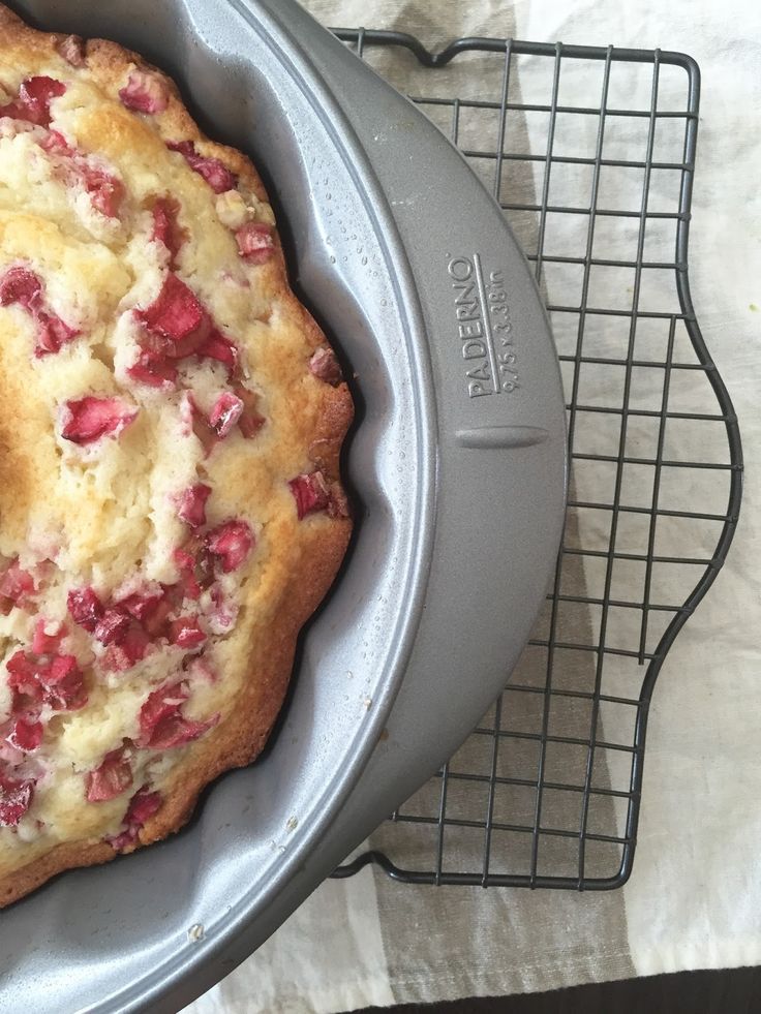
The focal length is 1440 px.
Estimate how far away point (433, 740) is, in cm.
32.6
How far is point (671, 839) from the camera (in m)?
0.43
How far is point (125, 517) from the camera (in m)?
0.32
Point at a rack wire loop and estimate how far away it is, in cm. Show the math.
Pixel: (618, 457)
Edge pixels: (562, 885), (606, 48)
Apparent size = √((606 - 562)² + (885 - 48)²) = 838 px
Actual size ≈ 25.0 cm
Distance = focal length × actual size / apparent size = 1440 × 25.0 / 838 = 43.0 cm
